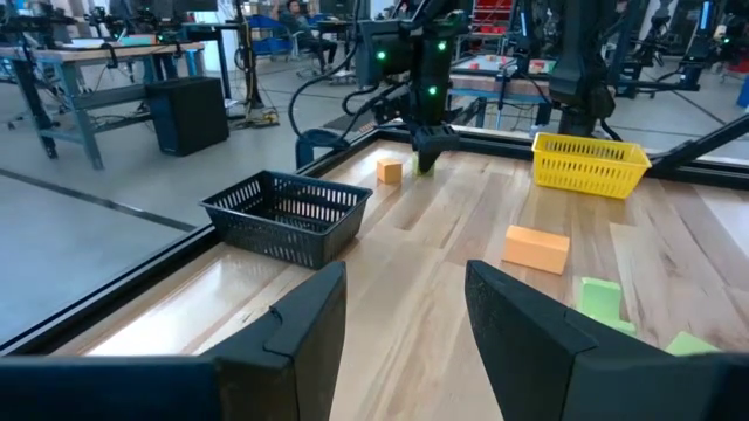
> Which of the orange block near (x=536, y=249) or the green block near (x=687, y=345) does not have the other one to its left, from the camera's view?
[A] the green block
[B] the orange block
B
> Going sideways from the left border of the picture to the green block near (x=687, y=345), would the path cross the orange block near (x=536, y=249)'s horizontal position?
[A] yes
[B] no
A
